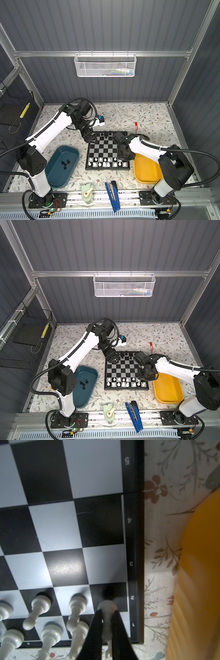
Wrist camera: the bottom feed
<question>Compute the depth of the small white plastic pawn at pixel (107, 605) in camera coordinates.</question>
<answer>about 9.4cm</answer>
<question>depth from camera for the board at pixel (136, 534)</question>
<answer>about 8.9cm</answer>
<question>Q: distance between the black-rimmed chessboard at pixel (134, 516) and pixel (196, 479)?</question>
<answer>about 5.3cm</answer>
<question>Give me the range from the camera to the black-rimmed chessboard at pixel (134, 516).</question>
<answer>about 8.4cm</answer>
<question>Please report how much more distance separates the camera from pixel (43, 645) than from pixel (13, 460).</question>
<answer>about 3.9cm</answer>
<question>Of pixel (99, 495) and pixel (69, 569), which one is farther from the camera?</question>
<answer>pixel (69, 569)</answer>
